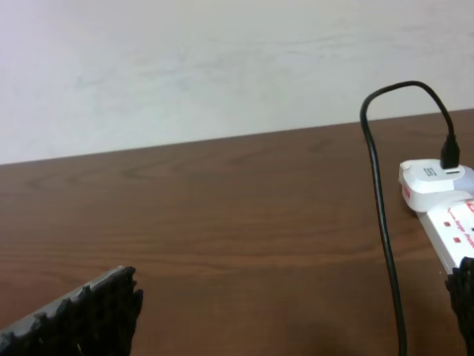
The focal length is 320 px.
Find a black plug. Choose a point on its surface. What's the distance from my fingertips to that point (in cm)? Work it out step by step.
Where the fingertips would meet: at (284, 294), depth ≈ 9.5 cm
Black plug: at (449, 158), depth ≈ 32.4 cm
Forward = object depth − fingertip depth = 32.4 − 9.5 = 22.9 cm
Right of the fingertips ≈ 16.7 cm
Down from the fingertips ≈ -5.3 cm
Distance = √(forward² + right² + down²) = √(22.9² + 16.7² + (-5.3)²) = 28.8 cm
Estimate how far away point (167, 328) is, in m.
0.283
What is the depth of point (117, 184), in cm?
53.8
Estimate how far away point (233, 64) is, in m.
0.566
